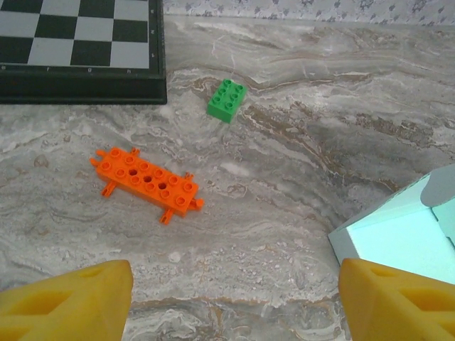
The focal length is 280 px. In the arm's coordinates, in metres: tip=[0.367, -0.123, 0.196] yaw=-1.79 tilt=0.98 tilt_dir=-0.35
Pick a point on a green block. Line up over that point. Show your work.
Green block: pixel (223, 106)
Spot straight below the gripper: (198, 310)
Gap right in the picture ≈ 0.015 m
Gap up in the picture ≈ 0.217 m
Picture right, in the arm's axes = (cos(yaw), sin(yaw)) = (cos(-1.79), sin(-1.79)) = (-0.217, -0.976)
Picture up, in the arm's axes = (-sin(yaw), cos(yaw)) = (0.976, -0.217)
Move = gap right · picture right + gap up · picture up = 0.015 · (-0.217, -0.976) + 0.217 · (0.976, -0.217) = (0.209, -0.062) m
Target = tip + move = (0.367, -0.123) + (0.209, -0.062) = (0.576, -0.185) m
Distance to move = √(0.209² + (-0.062)²) = 0.218 m
Lined up already (within 0.02 m)? 0.218 ≥ 0.02, so no
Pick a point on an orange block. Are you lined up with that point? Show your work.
Orange block: pixel (126, 172)
Spot straight below the gripper: (198, 310)
Gap right in the picture ≈ -0.078 m
Gap up in the picture ≈ 0.120 m
Picture right, in the arm's axes = (cos(yaw), sin(yaw)) = (cos(-1.79), sin(-1.79)) = (-0.217, -0.976)
Picture up, in the arm's axes = (-sin(yaw), cos(yaw)) = (0.976, -0.217)
Move = gap right · picture right + gap up · picture up = -0.078 · (-0.217, -0.976) + 0.120 · (0.976, -0.217) = (0.134, 0.050) m
Target = tip + move = (0.367, -0.123) + (0.134, 0.050) = (0.501, -0.073) m
Distance to move = √(0.134² + 0.050²) = 0.143 m
Lined up (within 0.02 m)? 0.143 ≥ 0.02, so no
